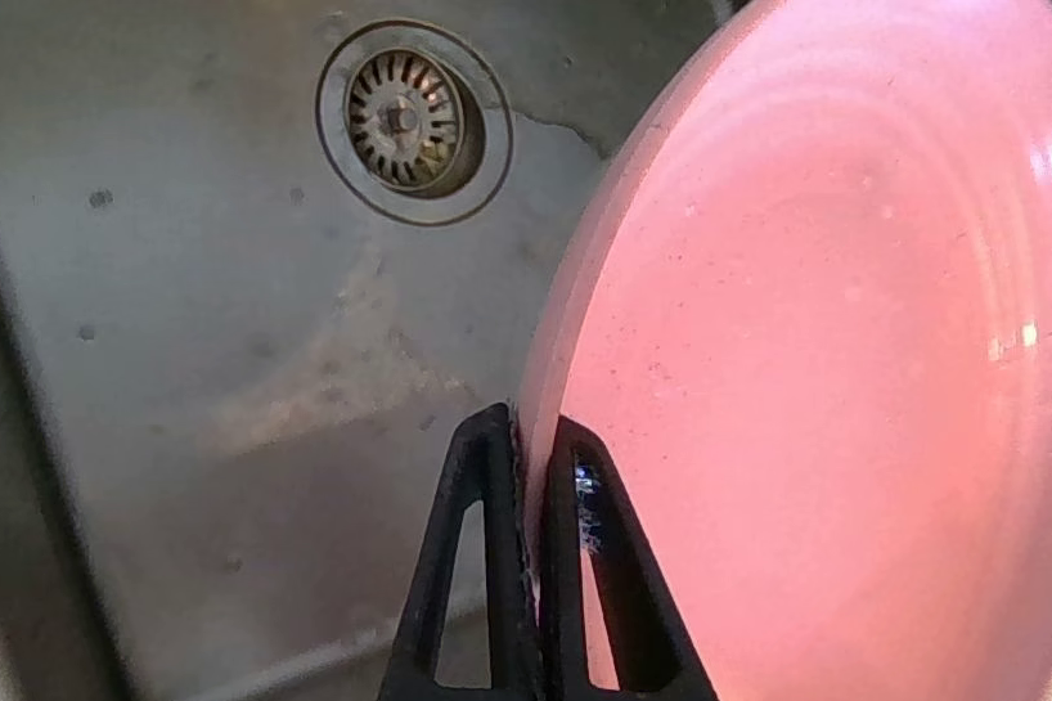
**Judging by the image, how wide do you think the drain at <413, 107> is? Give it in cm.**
11.0 centimetres.

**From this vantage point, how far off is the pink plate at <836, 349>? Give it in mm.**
176 millimetres.

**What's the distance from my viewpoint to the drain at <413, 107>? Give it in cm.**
45.0 centimetres.

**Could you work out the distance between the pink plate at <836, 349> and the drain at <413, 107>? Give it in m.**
0.337 metres.

